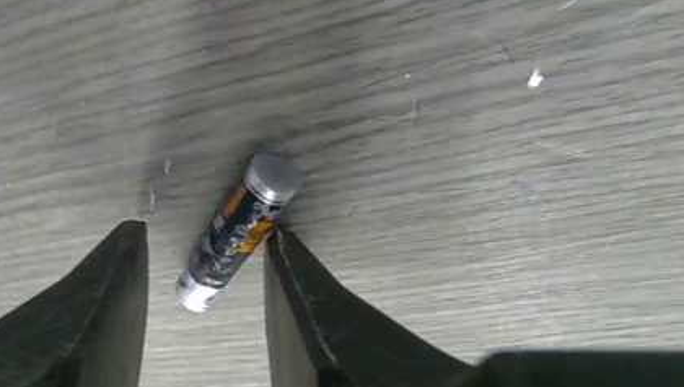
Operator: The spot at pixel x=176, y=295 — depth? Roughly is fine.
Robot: The camera is separated from the spot at pixel x=176, y=295 by 16 cm.
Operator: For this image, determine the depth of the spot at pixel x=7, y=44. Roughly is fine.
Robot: The camera sees the spot at pixel x=7, y=44 at a depth of 12 cm.
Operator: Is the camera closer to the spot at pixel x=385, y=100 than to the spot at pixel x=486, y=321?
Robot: yes
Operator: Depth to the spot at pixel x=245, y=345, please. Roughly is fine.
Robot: Along the camera's viewing axis, the spot at pixel x=245, y=345 is 17 cm out.
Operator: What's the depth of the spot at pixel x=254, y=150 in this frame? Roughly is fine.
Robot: In camera coordinates, the spot at pixel x=254, y=150 has a depth of 14 cm.
